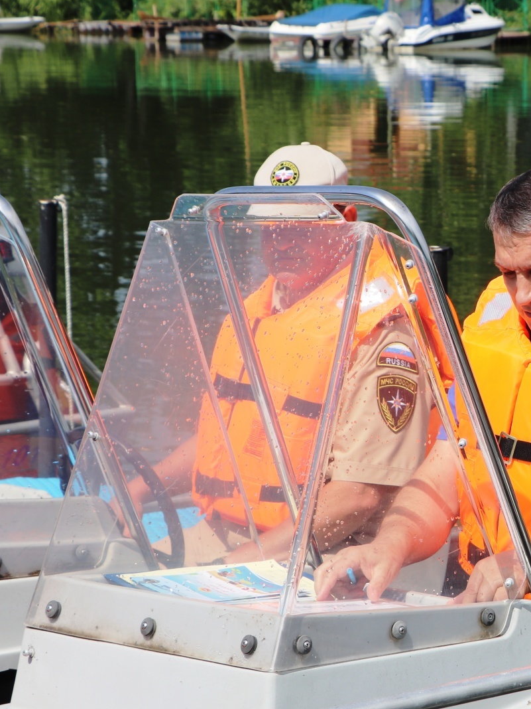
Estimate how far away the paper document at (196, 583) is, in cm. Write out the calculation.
Edges: (111, 581), (312, 577)
True size ~ 32.5 cm
Size in the image = sqrt((312 - 111)**2 + (581 - 577)**2) = 201 px
Focal length ~ 2730 px
Distance from the camera = focal length * true size / size in the image = 2730 * 32.5 / 201 = 441.4 cm
